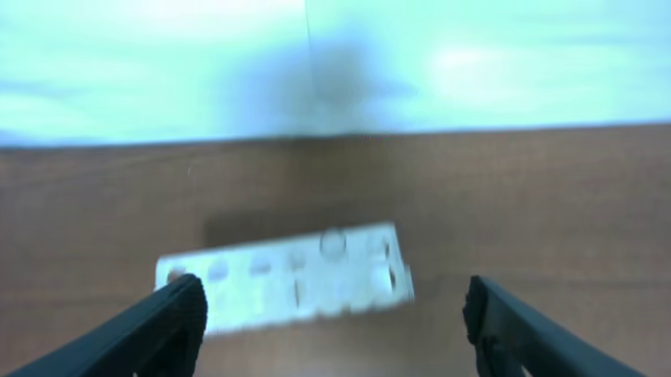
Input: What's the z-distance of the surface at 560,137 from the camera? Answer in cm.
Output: 38.5 cm
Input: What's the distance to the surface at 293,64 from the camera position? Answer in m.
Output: 0.294 m
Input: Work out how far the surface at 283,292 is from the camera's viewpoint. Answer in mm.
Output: 241 mm
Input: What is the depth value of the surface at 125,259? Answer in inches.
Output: 13.5 in
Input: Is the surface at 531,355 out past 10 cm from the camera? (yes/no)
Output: No
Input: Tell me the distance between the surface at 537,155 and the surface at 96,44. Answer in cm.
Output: 43.1 cm
